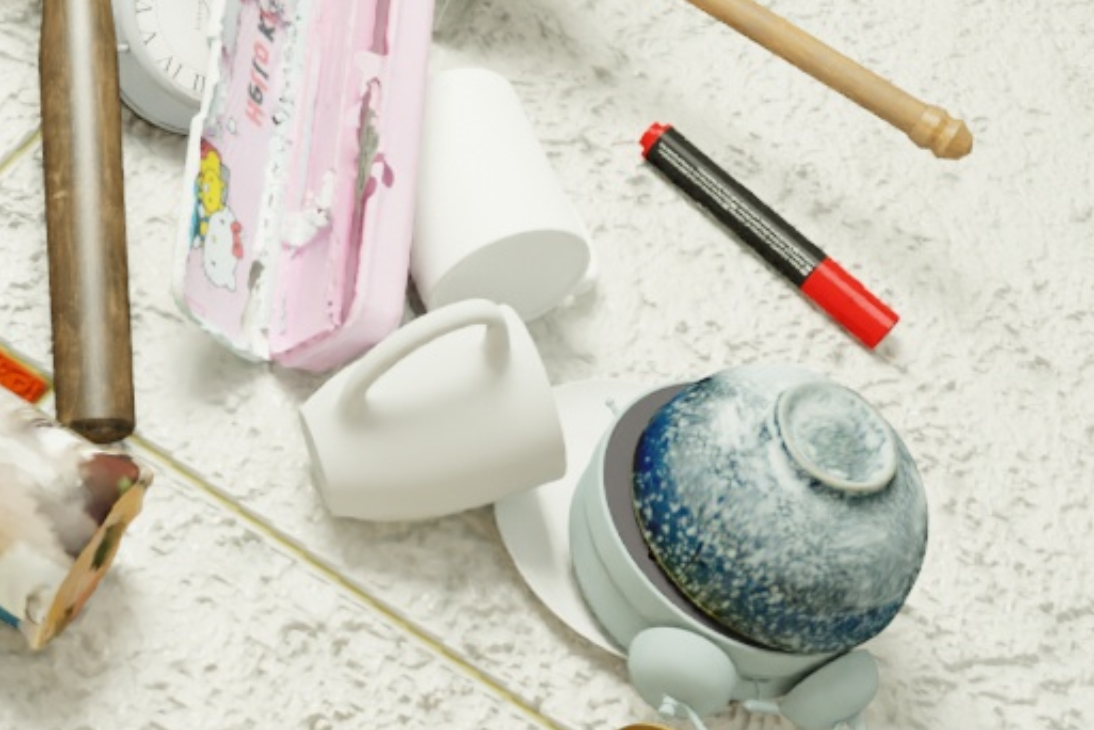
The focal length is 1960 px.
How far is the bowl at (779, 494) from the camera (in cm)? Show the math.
Edge pixels: (632, 505), (927, 505)
Physical size parallel to the image plane ≈ 10.9 cm
Apparent size = 927 − 632 = 295 px
Depth = focal length × physical size / apparent size = 1960 × 10.9 / 295 = 72.4 cm
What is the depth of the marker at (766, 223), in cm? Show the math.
Edge pixels: (645, 131), (887, 335)
Physical size parallel to the image plane ≈ 15.0 cm
Apparent size = √((887 − 645)² + (335 − 131)²) = 317 px
Depth = focal length × physical size / apparent size = 1960 × 15.0 / 317 = 92.7 cm
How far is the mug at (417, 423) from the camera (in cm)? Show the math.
Edge pixels: (311, 471), (549, 379)
Physical size parallel to the image plane ≈ 9.7 cm
Apparent size = √((549 − 311)² + (471 − 379)²) = 255 px
Depth = focal length × physical size / apparent size = 1960 × 9.7 / 255 = 74.6 cm
